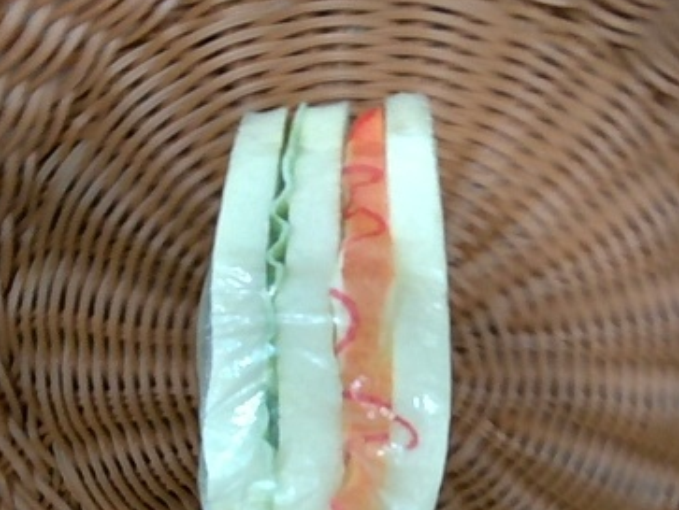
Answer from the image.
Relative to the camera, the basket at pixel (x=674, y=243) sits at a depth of 20 cm.
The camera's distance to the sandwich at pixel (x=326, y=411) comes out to 14 cm.
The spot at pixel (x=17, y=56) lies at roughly 19 cm from the camera.
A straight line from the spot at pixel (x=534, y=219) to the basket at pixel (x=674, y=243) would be 4 cm long.
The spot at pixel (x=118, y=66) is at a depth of 21 cm.
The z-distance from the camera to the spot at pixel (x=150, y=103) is 21 cm.
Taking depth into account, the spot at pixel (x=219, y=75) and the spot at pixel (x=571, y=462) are 16 cm apart.
